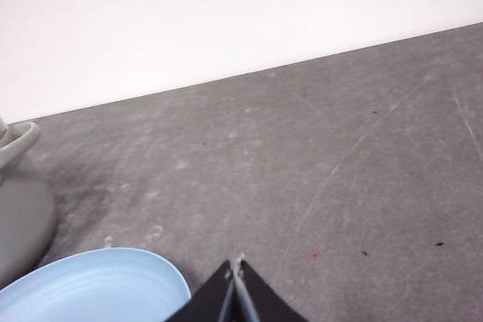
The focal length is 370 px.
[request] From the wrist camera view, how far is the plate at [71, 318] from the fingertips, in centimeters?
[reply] The plate at [71, 318] is 21.6cm away.
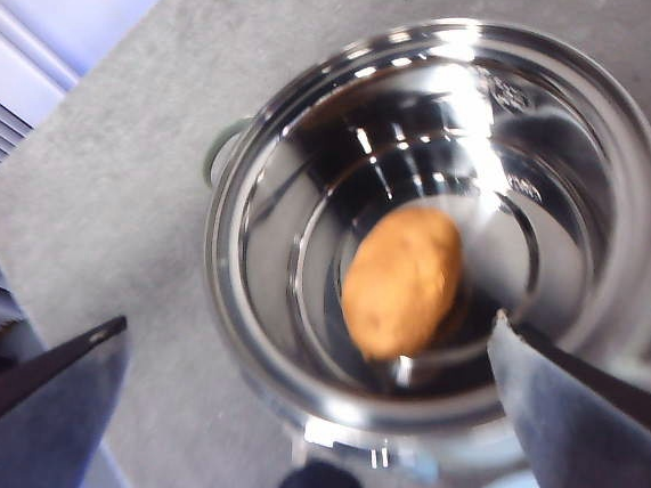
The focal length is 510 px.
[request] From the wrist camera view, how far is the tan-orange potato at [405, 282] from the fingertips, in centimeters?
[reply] The tan-orange potato at [405, 282] is 15.4cm away.
